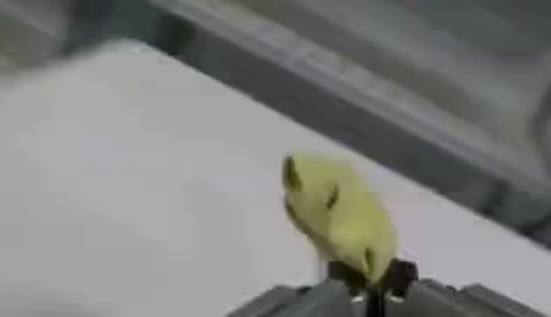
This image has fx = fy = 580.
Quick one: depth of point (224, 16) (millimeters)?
1126 millimeters.
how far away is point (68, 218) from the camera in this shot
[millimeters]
Its depth is about 396 millimeters.
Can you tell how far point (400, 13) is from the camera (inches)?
Depth: 54 inches.
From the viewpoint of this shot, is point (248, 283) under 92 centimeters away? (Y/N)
Y
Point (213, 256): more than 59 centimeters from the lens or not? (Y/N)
N
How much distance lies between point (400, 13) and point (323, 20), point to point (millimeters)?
Close to 189 millimeters.
